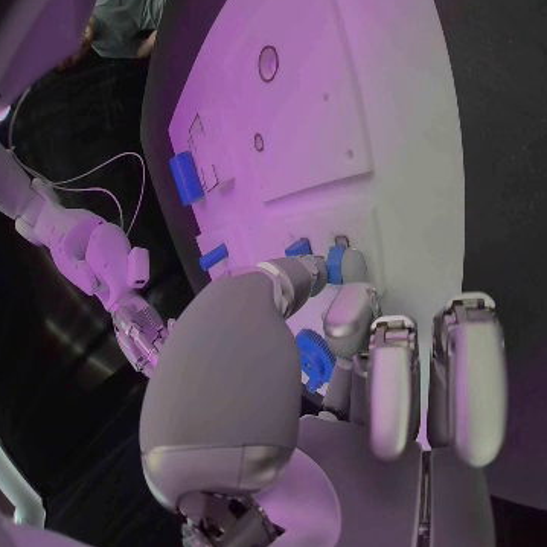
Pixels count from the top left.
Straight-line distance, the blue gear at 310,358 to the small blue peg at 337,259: 0.126 m.
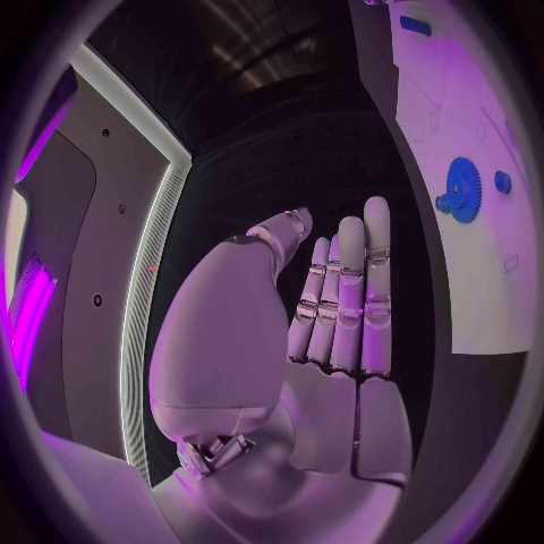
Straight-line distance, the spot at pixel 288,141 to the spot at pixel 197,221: 0.788 m.
